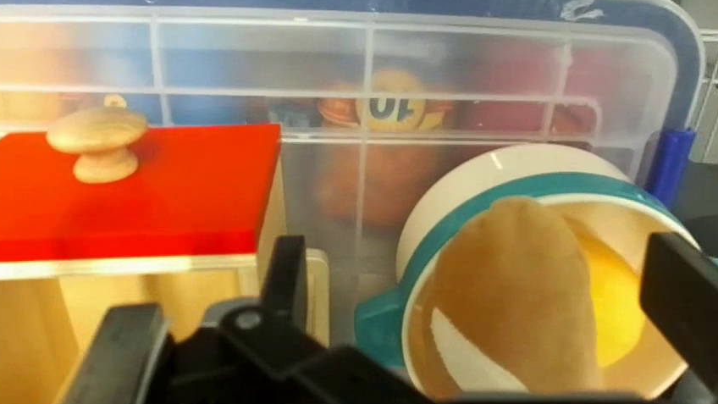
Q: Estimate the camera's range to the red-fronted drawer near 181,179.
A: Roughly 22.0 centimeters
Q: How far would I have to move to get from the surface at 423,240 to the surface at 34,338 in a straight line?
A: Roughly 17.4 centimeters
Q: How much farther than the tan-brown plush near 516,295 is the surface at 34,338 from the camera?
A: Roughly 4.1 centimeters
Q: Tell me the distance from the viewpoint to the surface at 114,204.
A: Roughly 20.6 centimeters
